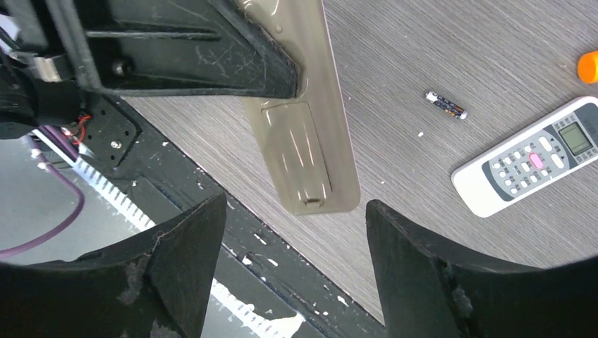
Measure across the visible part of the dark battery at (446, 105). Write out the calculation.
True size ≈ 4.4 cm
Endpoints: (426, 93), (465, 117)
Size in pixels = √((465 - 426)² + (117 - 93)²) = 46 px
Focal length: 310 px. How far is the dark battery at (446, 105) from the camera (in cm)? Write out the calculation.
Distance = focal length · true size / size in pixels = 310 · 4.4 / 46 = 29.7 cm
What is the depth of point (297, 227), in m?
0.356
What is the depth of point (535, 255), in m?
0.306
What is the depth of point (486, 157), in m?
0.284
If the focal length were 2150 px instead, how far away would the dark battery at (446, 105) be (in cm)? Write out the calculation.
Distance = focal length · true size / size in pixels = 2150 · 4.4 / 46 = 205.7 cm
